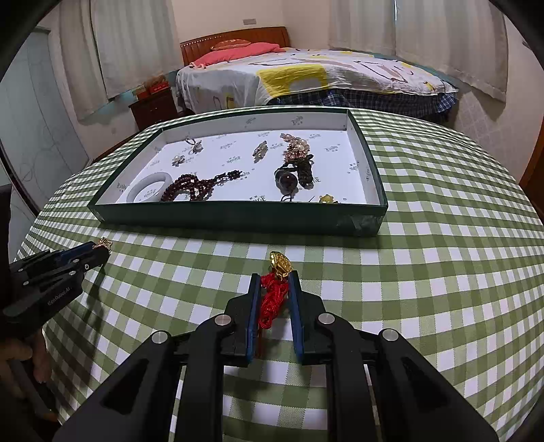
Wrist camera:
Q: Estimate how far from the lens the spot at column 336, row 237 is. I need it in centimeters. Digits only.
A: 16.1
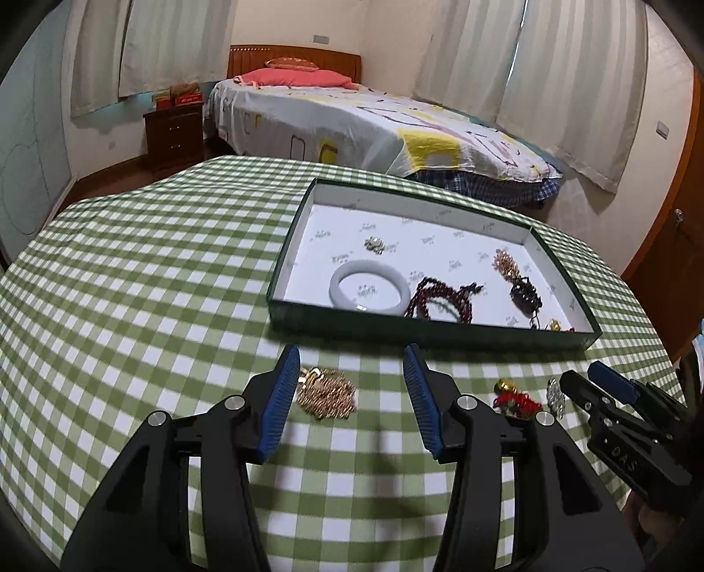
Q: Estimate how far from the lens the spot at column 245, row 409 is. I need it in centimeters. Digits only.
A: 7.2
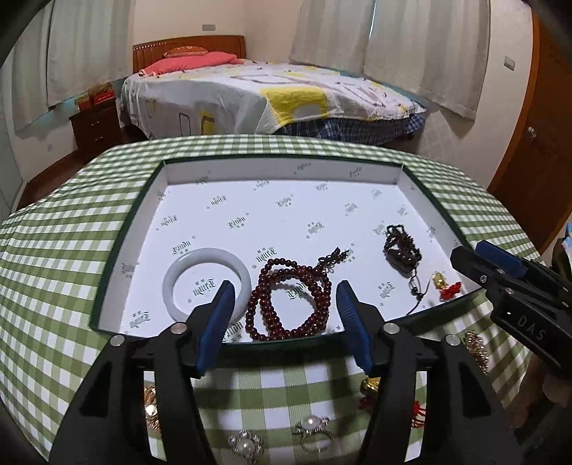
Q: Estimate how far from the lens the spot at column 323, row 62 is. I need it in centimeters. Digits only.
A: 148.4
